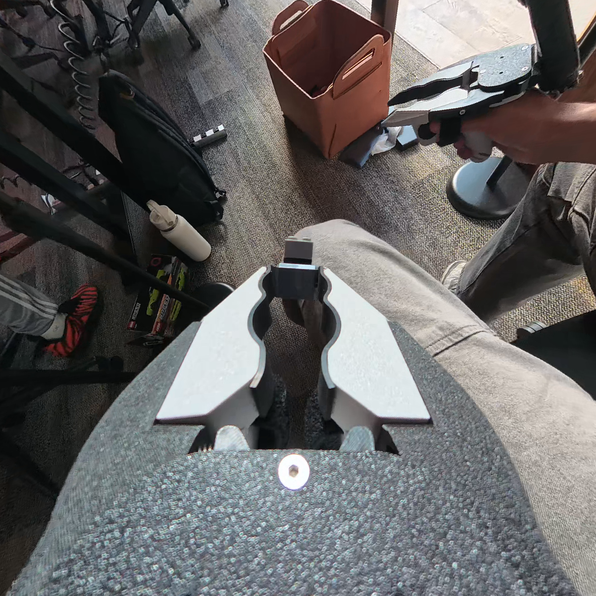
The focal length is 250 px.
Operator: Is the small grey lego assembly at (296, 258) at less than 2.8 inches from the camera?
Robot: No.
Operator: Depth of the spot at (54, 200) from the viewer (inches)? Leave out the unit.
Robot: 48.7
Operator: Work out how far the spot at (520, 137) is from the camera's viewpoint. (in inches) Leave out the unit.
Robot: 11.7
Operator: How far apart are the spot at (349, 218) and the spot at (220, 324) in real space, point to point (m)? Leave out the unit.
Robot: 0.918
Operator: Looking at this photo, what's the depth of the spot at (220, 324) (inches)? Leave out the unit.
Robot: 3.7
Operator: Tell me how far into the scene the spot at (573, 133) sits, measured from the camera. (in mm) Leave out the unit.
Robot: 270
